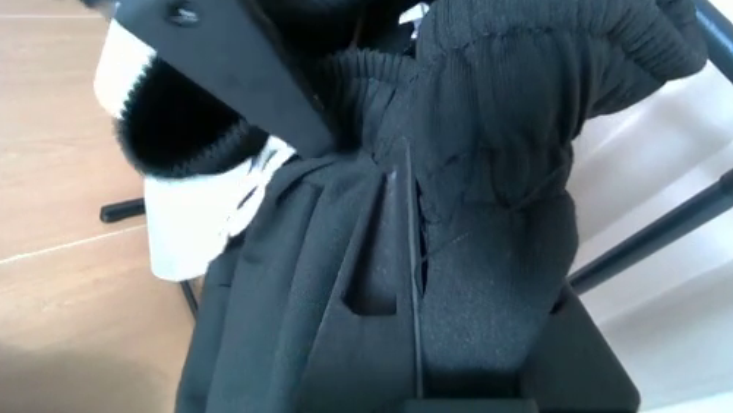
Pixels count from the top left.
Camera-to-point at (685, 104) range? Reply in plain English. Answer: Somewhere near 65.4 cm.
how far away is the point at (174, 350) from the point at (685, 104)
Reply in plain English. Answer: They're about 119.1 cm apart.
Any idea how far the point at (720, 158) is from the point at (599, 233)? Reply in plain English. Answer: Best guess: 20.5 cm.
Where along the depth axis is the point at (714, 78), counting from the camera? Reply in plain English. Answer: The depth is 62.1 cm.
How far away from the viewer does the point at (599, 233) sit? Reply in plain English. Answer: Maybe 75.0 cm.
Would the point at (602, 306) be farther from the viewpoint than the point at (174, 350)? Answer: no
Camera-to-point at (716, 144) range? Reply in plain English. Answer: That's 62.7 cm.
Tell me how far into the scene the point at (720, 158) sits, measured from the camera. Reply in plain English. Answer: The depth is 62.1 cm.
